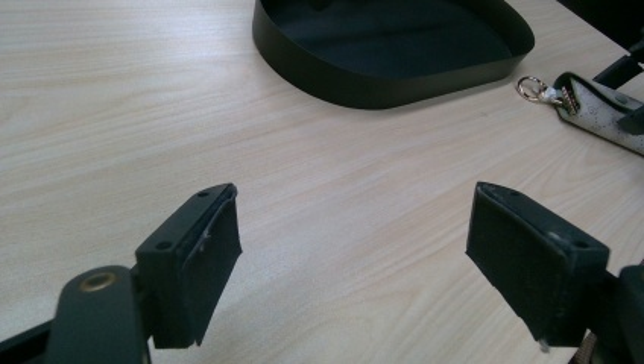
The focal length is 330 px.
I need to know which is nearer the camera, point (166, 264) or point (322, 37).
point (166, 264)

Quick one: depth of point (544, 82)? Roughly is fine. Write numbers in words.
thirty-five centimetres

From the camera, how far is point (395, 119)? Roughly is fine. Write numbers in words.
twenty-four centimetres

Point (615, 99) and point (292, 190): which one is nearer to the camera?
point (292, 190)

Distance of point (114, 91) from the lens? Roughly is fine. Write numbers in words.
nineteen centimetres

